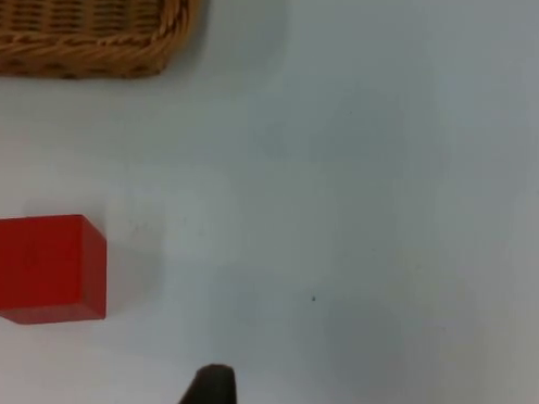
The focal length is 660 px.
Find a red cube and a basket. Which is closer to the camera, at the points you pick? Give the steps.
Red cube: pixel (44, 268), depth ≈ 34.0 cm
Basket: pixel (60, 13), depth ≈ 43.9 cm
Comparison: 34.0 < 43.9
Answer: red cube
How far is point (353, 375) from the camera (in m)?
0.368
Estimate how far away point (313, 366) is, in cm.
37.0
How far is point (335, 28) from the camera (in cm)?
44.0
